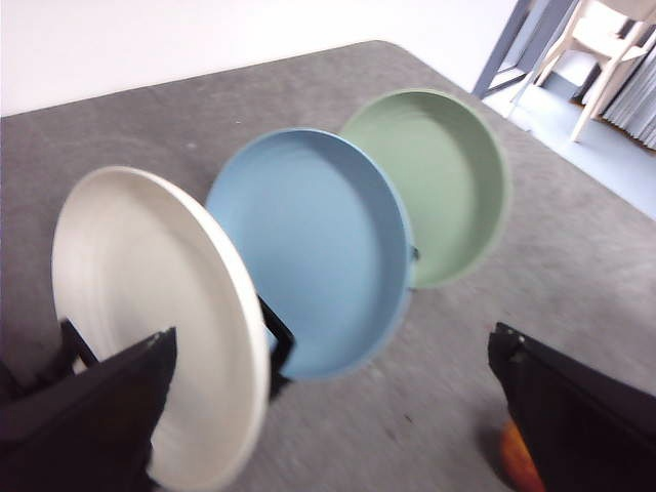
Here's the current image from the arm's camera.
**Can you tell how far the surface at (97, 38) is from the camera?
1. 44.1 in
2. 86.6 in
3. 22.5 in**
3. 22.5 in

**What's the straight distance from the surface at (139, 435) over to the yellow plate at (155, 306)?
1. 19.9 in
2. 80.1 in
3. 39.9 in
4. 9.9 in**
4. 9.9 in

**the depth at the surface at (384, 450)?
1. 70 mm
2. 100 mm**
1. 70 mm

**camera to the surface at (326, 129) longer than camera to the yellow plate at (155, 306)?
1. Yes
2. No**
1. Yes

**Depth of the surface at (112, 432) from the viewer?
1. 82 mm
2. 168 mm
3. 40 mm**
1. 82 mm

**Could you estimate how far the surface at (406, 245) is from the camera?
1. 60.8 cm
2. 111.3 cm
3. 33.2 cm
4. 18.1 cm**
3. 33.2 cm

